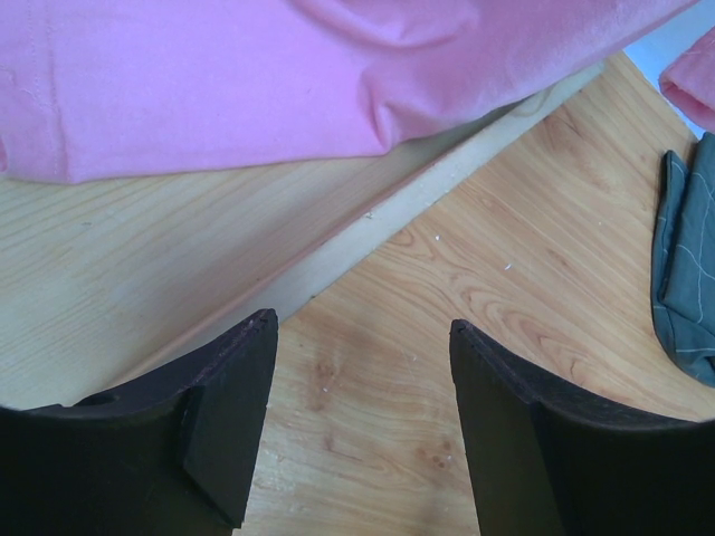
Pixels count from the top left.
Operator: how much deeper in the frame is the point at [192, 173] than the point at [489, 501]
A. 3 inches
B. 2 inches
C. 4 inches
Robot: C
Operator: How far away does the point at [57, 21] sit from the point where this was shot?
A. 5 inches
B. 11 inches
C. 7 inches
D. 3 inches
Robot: C
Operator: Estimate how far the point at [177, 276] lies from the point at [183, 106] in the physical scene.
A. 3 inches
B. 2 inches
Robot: A
